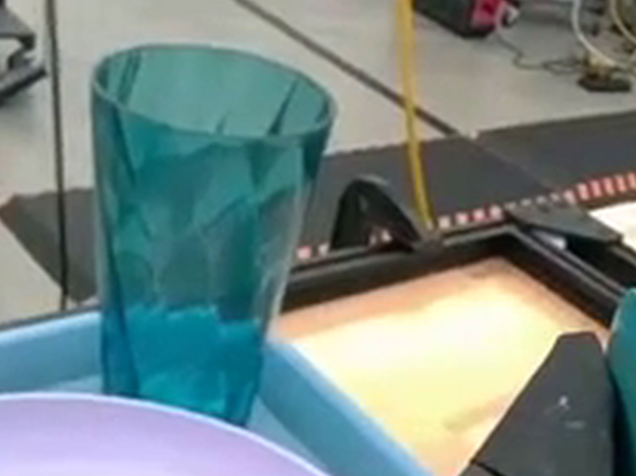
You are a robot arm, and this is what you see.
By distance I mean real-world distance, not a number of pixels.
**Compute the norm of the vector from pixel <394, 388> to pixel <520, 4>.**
Around 13.4 feet.

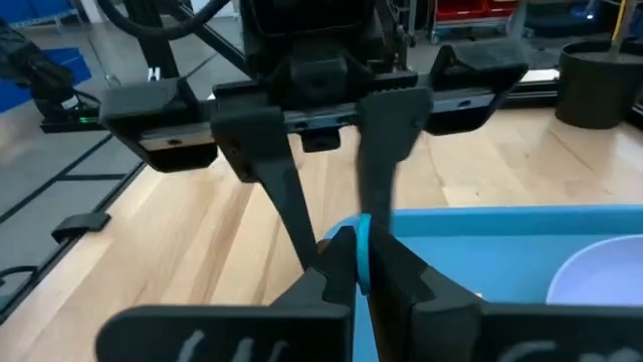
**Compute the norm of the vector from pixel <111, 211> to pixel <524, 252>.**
Around 1.5 feet.

